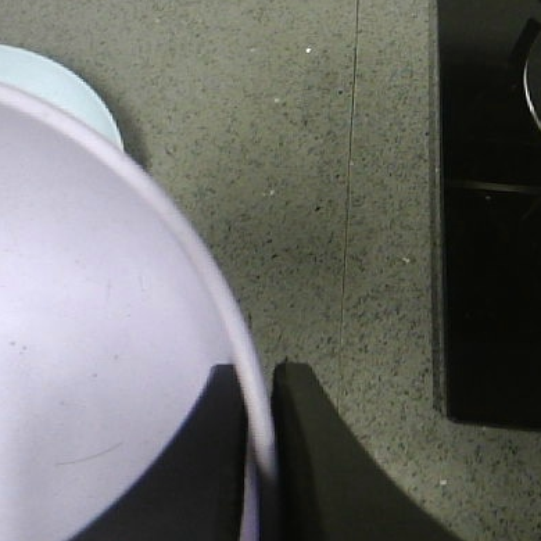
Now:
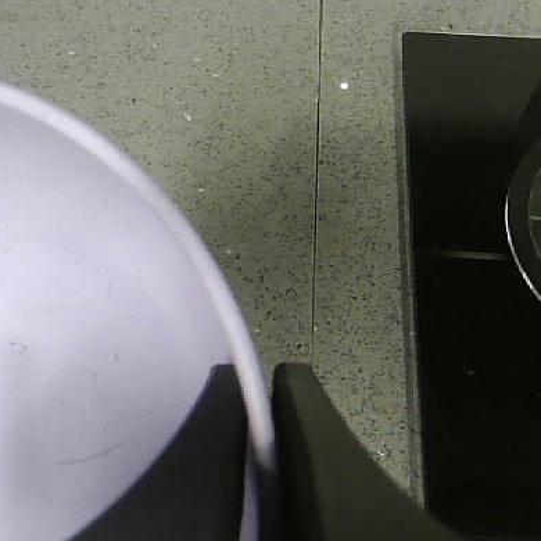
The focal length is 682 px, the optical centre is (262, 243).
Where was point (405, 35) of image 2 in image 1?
out of view
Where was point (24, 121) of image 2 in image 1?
moved
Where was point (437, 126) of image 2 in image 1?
[465, 5]
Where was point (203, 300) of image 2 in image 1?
moved
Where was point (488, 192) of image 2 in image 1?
[509, 58]
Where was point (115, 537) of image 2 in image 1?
on the gripper
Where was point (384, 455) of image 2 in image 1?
[410, 257]
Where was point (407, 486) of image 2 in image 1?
[429, 281]
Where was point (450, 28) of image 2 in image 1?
out of view
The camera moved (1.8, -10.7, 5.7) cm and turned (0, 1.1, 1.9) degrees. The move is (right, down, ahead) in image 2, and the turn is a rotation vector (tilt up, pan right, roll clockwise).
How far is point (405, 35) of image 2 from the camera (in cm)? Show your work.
Same point in image 1: out of view, so can't triangulate
Estimated depth ≈ 51.3 cm
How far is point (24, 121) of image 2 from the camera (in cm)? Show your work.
Same point in image 1: it moved, so can't triangulate
Estimated depth ≈ 13.1 cm
